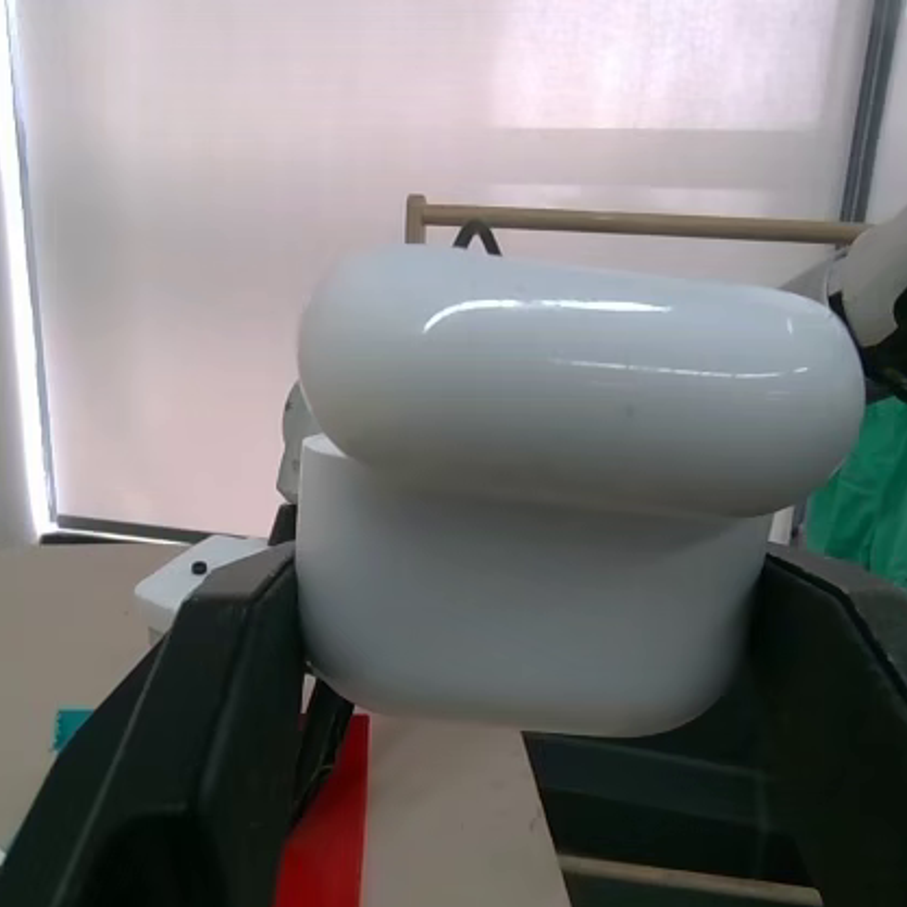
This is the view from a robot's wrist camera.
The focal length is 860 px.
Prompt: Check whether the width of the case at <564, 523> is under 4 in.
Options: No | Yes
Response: Yes

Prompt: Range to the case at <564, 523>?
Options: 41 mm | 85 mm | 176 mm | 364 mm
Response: 85 mm

